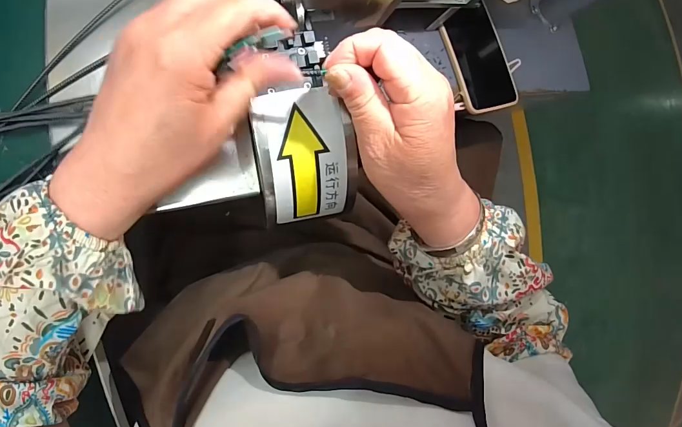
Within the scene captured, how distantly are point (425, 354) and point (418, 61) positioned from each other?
0.535 ft

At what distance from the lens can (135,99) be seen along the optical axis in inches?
5.59

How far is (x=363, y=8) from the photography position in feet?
0.85

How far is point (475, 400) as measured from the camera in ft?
0.63

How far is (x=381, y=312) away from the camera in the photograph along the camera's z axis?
26.5 centimetres

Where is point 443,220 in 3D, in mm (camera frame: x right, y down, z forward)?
(63, 4, 236)

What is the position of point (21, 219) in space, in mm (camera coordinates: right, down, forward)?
(-149, 4, 143)

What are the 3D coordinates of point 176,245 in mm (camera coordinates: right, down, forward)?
(-222, 45, 508)

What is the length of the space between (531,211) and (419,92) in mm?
1301

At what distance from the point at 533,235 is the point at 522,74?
1023mm

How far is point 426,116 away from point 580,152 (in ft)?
4.74

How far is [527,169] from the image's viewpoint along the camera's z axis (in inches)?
51.24

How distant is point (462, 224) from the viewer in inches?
9.63

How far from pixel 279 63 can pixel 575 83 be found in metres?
0.50

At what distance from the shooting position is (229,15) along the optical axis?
5.80 inches

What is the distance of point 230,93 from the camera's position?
17.1 cm

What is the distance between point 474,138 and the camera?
0.59 metres
